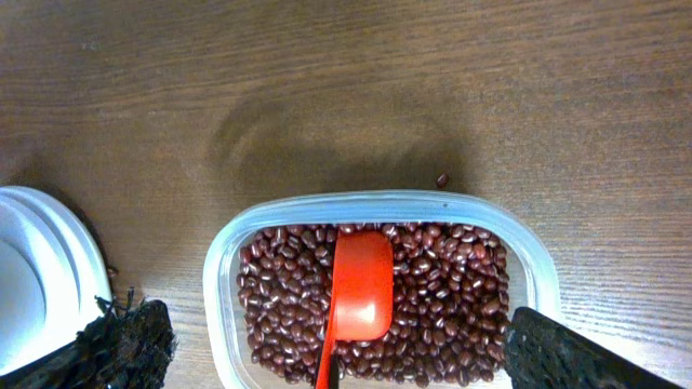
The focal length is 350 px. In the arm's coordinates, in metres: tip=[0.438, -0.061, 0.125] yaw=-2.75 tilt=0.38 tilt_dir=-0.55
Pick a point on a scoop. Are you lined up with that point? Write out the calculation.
Scoop: pixel (363, 257)
Going straight down, the gripper lands at: (379, 248)
Offset right in the image ≈ -0.006 m
Offset up in the image ≈ -0.003 m
Image right, in the arm's axes = (cos(yaw), sin(yaw)) = (cos(-2.75), sin(-2.75)) = (-0.924, -0.382)
Image up, in the arm's axes = (-sin(yaw), cos(yaw)) = (0.382, -0.924)
Move = offset right × image right + offset up × image up = -0.006 × (-0.924, -0.382) + (-0.003) × (0.382, -0.924) = (0.004, 0.005) m
Goal = tip + move = (0.438, -0.061) + (0.004, 0.005) = (0.442, -0.056) m
Distance to move = √(0.004² + 0.005²) = 0.006 m
Lined up (within 0.02 m)? 0.006 < 0.02, so yes
